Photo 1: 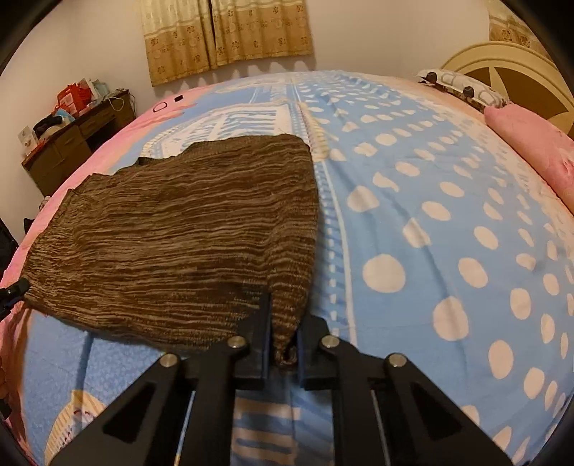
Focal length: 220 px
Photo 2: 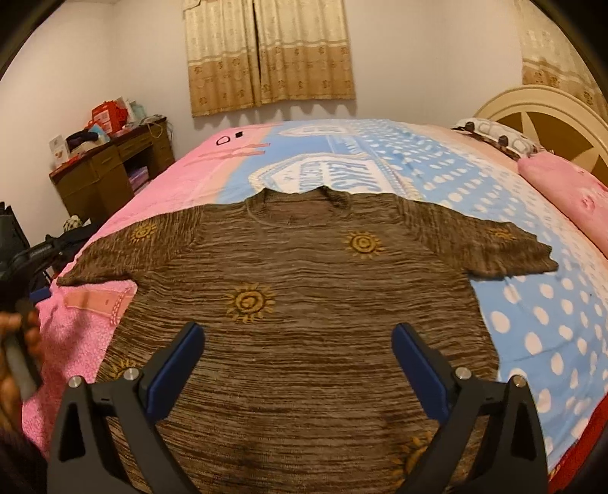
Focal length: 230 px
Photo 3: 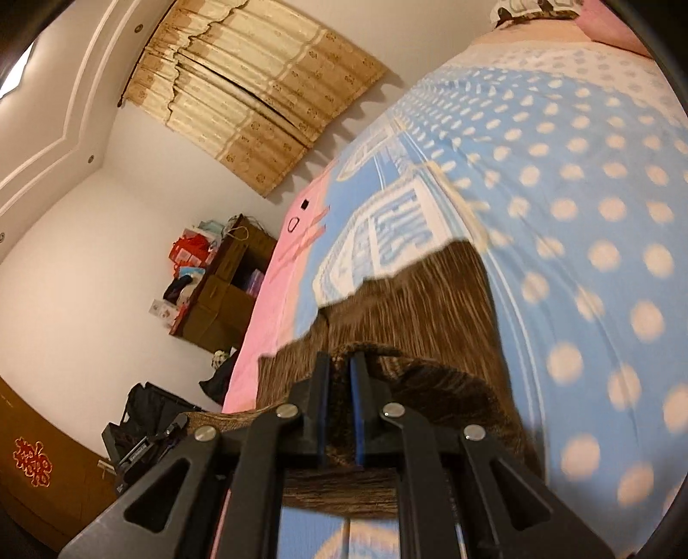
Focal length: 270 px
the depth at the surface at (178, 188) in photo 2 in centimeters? Approx. 46.7 cm.
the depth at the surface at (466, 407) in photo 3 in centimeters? Approx. 12.3 cm.
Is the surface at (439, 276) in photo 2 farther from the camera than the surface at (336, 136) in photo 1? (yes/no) No.
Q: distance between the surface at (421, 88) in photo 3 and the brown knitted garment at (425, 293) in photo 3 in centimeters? Approx. 95.7 cm.
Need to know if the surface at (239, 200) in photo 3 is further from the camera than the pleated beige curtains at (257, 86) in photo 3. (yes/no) Yes.
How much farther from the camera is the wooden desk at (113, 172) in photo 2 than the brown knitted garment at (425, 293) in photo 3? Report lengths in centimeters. 89.7 cm.
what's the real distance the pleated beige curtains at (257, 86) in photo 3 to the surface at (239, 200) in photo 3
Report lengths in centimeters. Approx. 104.5 cm.
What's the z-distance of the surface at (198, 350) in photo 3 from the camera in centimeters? Approx. 191.5 cm.
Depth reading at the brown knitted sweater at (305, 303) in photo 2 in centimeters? Approx. 21.2 cm.
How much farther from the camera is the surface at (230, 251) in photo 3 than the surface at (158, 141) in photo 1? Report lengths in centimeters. 162.9 cm.
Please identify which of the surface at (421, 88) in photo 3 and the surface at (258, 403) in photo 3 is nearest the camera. The surface at (258, 403) in photo 3.
